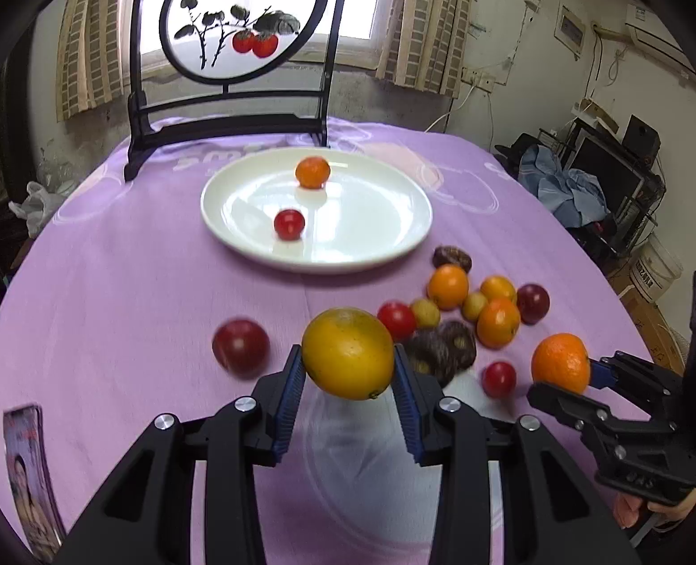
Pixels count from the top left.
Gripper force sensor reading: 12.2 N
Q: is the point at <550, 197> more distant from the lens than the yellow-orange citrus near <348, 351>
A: Yep.
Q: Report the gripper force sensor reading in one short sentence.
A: The gripper force sensor reads 12.2 N.
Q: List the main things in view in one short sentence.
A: A plate, assorted fruit, small tomatoes, a phone, a black-framed decorative stand, curtains and black grippers are in view.
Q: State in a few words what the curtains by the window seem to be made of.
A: Patterned woven fabric
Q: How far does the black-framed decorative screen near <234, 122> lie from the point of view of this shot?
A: 39.2 centimetres.
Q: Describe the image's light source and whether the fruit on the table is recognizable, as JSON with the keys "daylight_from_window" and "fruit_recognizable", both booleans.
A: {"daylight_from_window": true, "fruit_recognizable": true}
